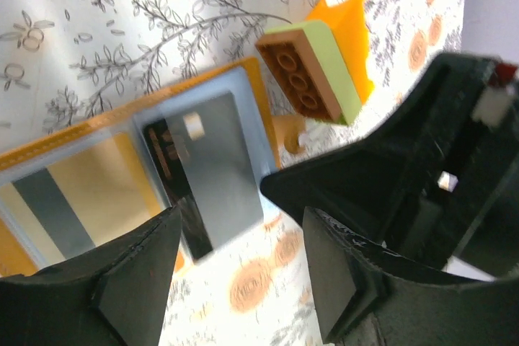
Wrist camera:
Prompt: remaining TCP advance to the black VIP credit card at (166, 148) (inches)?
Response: 1.3 in

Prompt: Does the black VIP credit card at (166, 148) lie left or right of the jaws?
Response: left

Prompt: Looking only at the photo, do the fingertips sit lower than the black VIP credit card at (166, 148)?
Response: yes

